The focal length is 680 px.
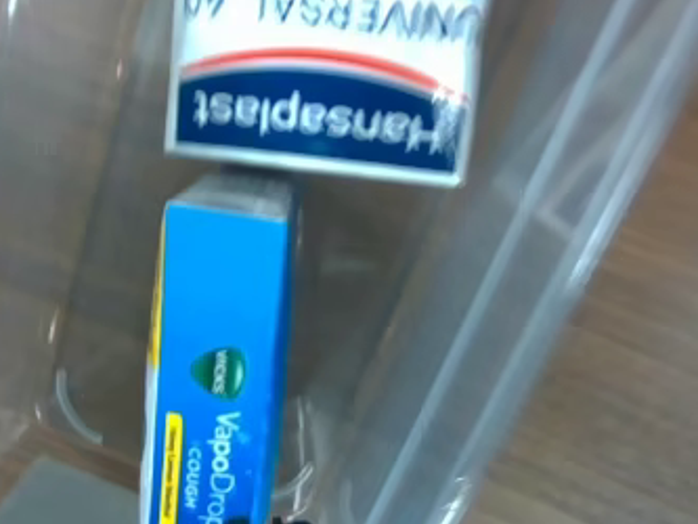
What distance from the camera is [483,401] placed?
0.24 m

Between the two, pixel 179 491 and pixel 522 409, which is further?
pixel 522 409

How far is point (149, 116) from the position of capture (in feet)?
0.71

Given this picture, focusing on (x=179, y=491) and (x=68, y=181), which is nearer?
(x=179, y=491)

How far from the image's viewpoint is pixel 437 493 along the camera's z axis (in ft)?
0.81

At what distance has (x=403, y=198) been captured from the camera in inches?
8.70

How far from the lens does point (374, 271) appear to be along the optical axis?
0.23 m

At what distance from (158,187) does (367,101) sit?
0.09 meters

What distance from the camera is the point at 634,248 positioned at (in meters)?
0.23

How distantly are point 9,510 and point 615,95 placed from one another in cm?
22.8

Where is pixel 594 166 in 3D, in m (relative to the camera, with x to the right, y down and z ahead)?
(0.075, -0.029, 0.220)

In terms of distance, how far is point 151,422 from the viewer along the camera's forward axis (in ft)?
0.48

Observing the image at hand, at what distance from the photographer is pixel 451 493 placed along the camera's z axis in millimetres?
246

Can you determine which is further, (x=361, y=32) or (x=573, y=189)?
(x=573, y=189)

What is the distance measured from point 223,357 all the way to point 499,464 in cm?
13.8

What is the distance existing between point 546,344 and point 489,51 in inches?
3.78

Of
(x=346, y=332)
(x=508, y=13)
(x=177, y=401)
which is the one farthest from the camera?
(x=346, y=332)

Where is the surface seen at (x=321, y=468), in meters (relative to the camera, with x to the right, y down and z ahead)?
(-0.010, 0.075, 0.243)

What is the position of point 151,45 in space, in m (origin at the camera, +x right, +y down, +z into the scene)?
(-0.062, -0.068, 0.211)

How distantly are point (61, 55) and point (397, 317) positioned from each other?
0.14 meters

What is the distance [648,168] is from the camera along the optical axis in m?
0.22

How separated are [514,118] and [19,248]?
16.9 centimetres

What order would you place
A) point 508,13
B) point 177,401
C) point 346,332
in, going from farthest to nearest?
point 346,332
point 508,13
point 177,401
